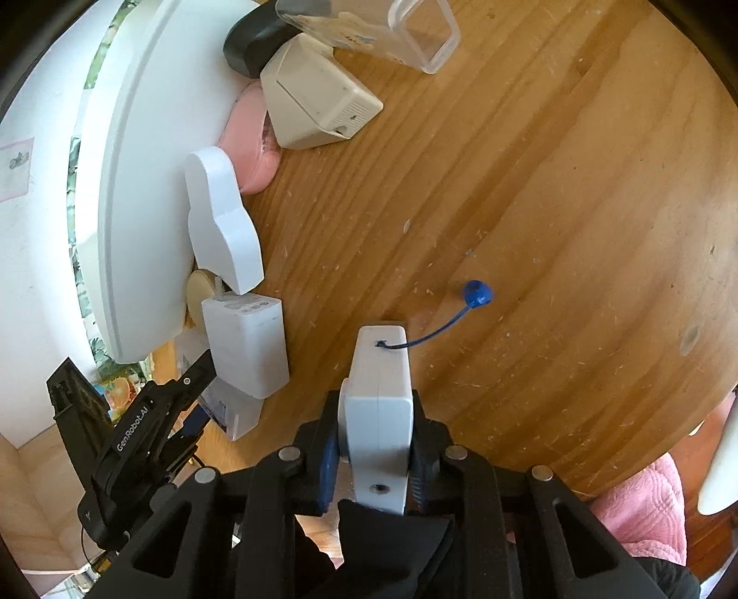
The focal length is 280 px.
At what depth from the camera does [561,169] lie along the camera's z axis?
0.252 ft

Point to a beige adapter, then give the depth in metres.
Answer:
[318,99], 0.085 metres

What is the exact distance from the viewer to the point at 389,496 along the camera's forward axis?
0.098 meters

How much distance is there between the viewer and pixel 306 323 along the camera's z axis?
16.0cm

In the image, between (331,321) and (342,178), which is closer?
(342,178)

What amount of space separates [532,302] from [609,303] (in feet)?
0.112

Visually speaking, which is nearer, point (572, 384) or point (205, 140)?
point (572, 384)

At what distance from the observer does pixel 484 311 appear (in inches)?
4.40

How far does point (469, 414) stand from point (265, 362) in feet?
0.381

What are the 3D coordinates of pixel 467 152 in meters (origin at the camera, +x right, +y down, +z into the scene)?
(0.036, -0.067, 0.091)

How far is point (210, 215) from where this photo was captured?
0.395 ft

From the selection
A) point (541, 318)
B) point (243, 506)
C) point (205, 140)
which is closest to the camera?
point (243, 506)

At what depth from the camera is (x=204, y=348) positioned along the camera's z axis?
18.9cm

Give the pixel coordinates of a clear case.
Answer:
(392,32)

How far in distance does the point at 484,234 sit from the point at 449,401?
0.264 ft

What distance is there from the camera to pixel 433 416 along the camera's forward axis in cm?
14.1

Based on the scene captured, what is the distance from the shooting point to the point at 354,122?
0.097 metres

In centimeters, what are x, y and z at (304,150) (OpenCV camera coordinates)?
(-3.5, -8.9, 12.2)

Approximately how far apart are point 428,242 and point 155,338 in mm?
244
